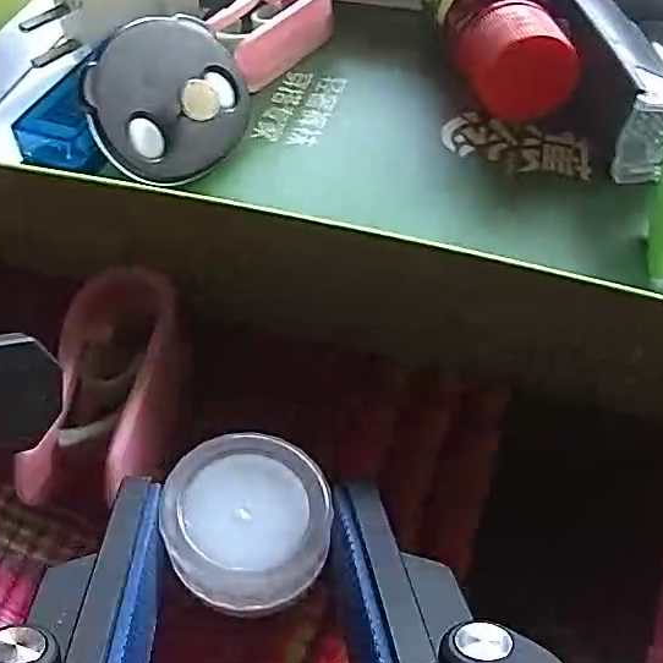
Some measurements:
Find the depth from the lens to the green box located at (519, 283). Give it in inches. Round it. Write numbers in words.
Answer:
Four inches
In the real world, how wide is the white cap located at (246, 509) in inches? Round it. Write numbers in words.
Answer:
One inch
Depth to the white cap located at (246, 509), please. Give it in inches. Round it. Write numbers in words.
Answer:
Four inches
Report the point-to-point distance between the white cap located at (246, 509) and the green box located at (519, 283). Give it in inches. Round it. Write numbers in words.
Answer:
Two inches
